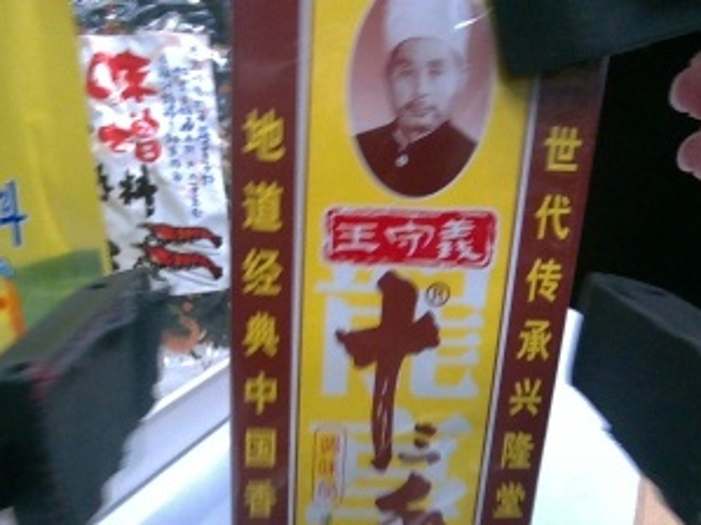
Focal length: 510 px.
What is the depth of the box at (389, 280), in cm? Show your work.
Actual size ≈ 5.8 cm
Endpoints: (233, 280), (570, 280)
Size in pixels = 570 - 233 = 337 px
Depth = focal length × actual size / size in pixels = 510 × 5.8 / 337 = 8.8 cm
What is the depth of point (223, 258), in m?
0.250
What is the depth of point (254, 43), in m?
0.073
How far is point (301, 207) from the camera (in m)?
0.093
